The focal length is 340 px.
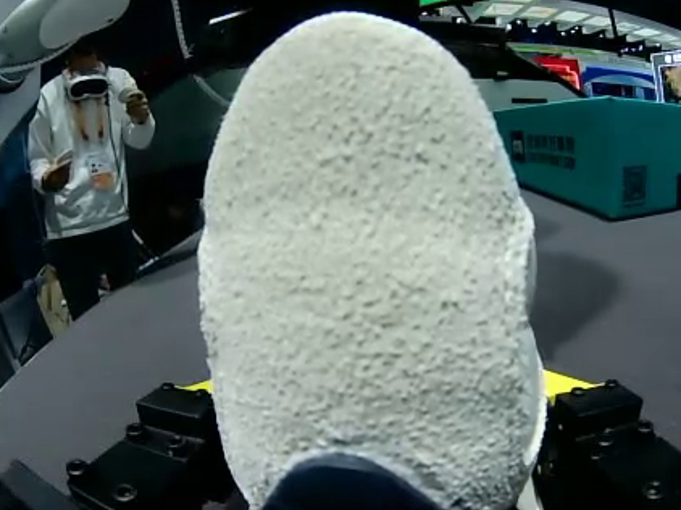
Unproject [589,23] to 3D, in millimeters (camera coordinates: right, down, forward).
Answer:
(4642, -4575, 4154)

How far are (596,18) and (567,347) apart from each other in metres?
7.713

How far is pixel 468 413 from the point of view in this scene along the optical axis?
4.7cm

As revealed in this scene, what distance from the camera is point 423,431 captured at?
0.152 feet

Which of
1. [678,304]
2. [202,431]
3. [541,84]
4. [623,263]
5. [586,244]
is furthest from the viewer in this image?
[541,84]

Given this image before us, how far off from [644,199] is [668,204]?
5.3 cm

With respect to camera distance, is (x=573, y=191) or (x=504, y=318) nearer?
(x=504, y=318)

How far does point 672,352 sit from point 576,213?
0.278m

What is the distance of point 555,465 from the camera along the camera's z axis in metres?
0.060

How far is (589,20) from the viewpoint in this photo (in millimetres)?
4115

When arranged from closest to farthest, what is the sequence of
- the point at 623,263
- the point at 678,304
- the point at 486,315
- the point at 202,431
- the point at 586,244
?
the point at 486,315 < the point at 202,431 < the point at 678,304 < the point at 623,263 < the point at 586,244

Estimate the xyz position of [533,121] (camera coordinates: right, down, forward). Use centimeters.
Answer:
(28.8, -20.5, 43.3)

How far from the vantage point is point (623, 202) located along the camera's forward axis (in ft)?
0.921

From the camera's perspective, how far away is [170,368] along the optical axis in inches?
7.75

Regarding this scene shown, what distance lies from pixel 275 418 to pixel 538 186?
0.536 metres

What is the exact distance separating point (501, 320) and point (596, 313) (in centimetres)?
16.6

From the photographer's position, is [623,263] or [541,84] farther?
[541,84]

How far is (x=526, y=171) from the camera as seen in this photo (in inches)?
19.33

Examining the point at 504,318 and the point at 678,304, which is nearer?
the point at 504,318

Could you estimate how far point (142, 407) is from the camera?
0.073m

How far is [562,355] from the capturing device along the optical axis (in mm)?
137

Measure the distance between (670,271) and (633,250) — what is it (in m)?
0.050

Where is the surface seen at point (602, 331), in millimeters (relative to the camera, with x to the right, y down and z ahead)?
(140, 44, 142)
